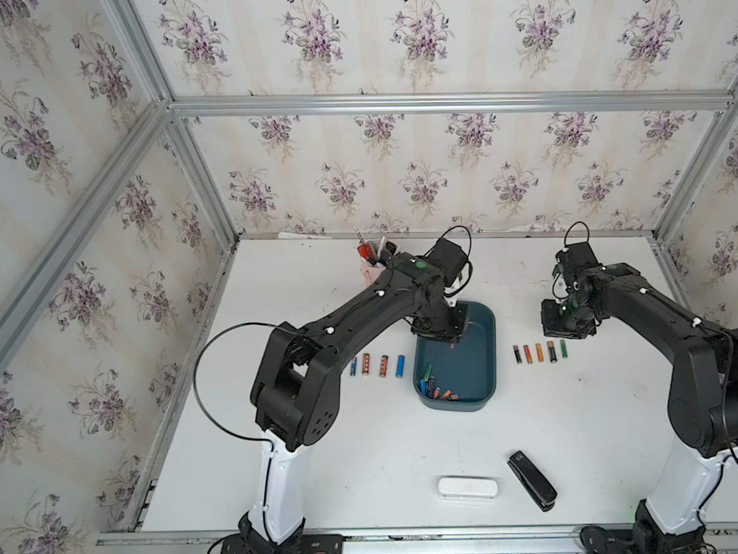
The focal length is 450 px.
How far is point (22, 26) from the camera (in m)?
0.640
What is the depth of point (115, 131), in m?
0.830
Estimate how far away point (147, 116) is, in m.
0.895
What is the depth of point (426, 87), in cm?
97.1
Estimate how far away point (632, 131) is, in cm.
104.9
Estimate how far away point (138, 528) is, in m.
0.799
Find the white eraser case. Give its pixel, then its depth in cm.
(445, 486), 79.8 cm
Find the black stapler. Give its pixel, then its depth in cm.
(540, 489), 78.6 cm
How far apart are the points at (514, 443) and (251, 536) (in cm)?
47.9
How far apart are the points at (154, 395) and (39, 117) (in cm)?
55.1
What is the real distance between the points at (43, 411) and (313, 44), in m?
0.775
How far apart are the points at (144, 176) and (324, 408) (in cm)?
68.4
